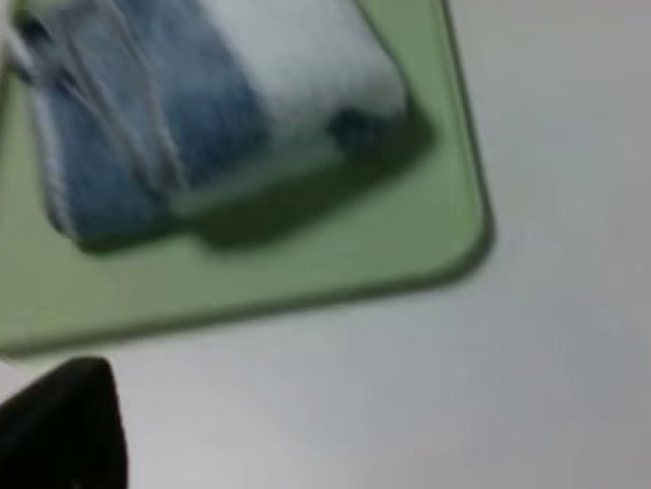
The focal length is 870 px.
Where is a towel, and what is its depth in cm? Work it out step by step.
Position in the image: (213, 63)
Opposite edges: (35, 123), (355, 2)
Size in pixels = √((355 − 35)² + (123 − 2)²) = 342 px
Actual size ≈ 16.9 cm
Depth = focal length × actual size ÷ size in pixels = 870 × 16.9 ÷ 342 = 43.0 cm
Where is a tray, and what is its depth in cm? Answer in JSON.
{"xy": [339, 250], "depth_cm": 42.5}
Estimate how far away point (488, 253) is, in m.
0.42
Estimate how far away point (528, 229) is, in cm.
42.7
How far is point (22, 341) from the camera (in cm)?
40.6
